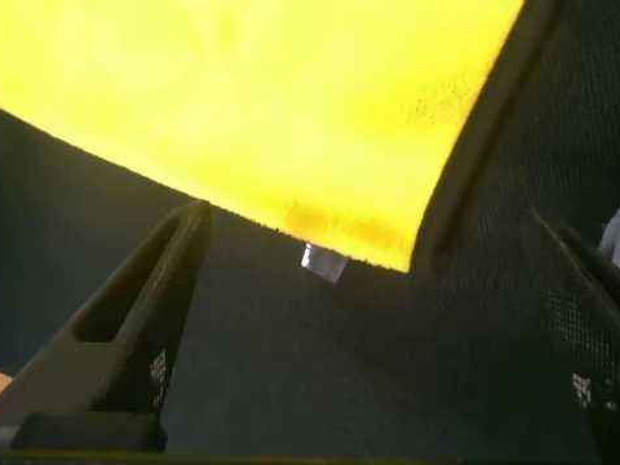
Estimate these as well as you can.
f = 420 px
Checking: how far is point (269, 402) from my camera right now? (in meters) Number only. 0.210
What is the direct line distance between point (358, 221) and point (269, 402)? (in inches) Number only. 4.4
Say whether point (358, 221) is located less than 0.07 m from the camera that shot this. No.
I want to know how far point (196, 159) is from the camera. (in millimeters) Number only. 167
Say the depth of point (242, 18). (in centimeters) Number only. 14.8
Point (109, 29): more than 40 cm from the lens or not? No.
